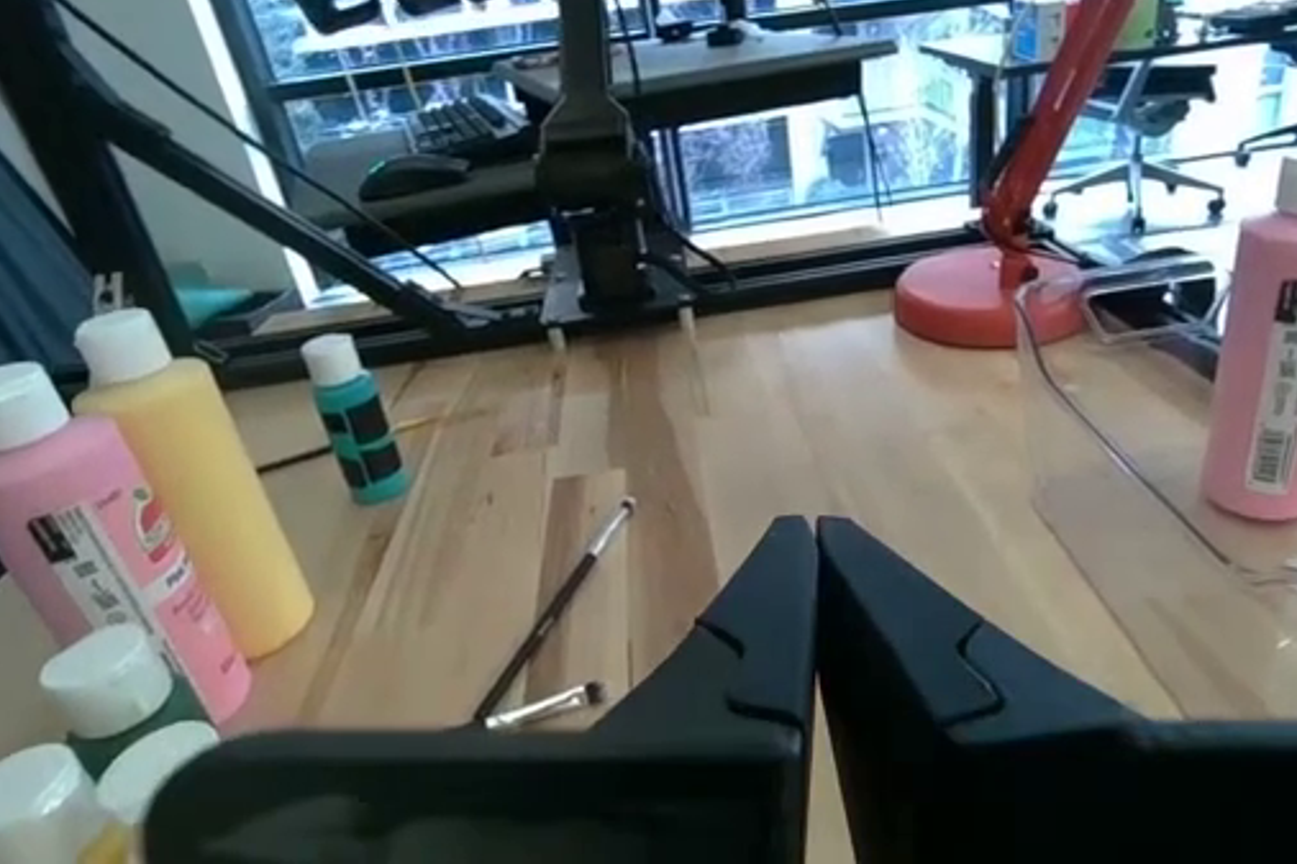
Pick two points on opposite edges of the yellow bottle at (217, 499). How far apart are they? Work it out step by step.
True size ~ 16.5 cm
Edge pixels: (93, 319), (304, 625)
Size in pixels = sqrt((304 - 93)**2 + (625 - 319)**2) = 372 px
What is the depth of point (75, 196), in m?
0.580
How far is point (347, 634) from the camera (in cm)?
39.3
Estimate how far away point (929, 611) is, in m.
0.075
